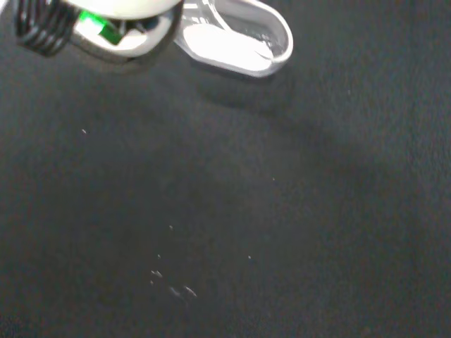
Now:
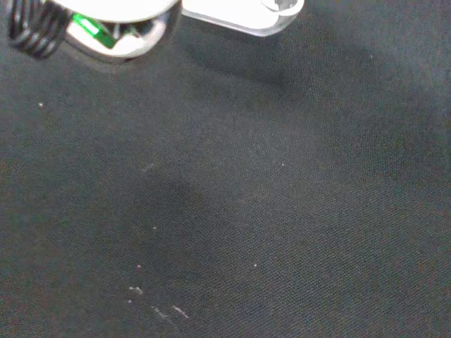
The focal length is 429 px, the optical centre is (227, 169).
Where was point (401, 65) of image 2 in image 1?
[373, 101]
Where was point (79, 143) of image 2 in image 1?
[112, 160]
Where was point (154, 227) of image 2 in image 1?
[170, 227]
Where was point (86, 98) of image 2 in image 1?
[118, 125]
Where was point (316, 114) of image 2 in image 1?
[301, 140]
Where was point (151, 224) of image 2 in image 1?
[167, 224]
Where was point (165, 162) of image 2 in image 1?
[179, 176]
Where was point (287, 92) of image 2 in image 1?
[278, 122]
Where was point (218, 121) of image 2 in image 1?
[222, 144]
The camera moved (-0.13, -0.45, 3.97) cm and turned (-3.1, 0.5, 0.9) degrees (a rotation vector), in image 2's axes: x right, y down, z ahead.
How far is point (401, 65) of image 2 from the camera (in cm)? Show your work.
In image 1: (373, 101)
Lens distortion: small
Without the rotation = (373, 101) rotated by (3.1, -0.5, -0.9) degrees = (369, 75)
Disparity in x = 369 - 401 = -32 px
Pixels from centre = 369 - 227 = 142 px
Depth = (focal length × move right - pixels from centre × move ahead) / disparity = (429 × (-0.13) - 142 × 3.97) / (-32) = (-55.77 - 563.74) / (-32) = -619.51 / (-32) = 19.4 cm
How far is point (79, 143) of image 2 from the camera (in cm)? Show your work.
In image 1: (112, 160)
Lens distortion: small
Without the rotation = (112, 160) rotated by (3.1, -0.5, -0.9) degrees = (107, 139)
Disparity in x = 107 - 79 = 28 px
Pixels from centre = 107 - 227 = -120 px
Depth = (focal length × move right - pixels from centre × move ahead) / disparity = (429 × (-0.13) - (-120) × 3.97) / 28 = (-55.77 - (-476.4)) / 28 = 420.63 / 28 = 15.0 cm
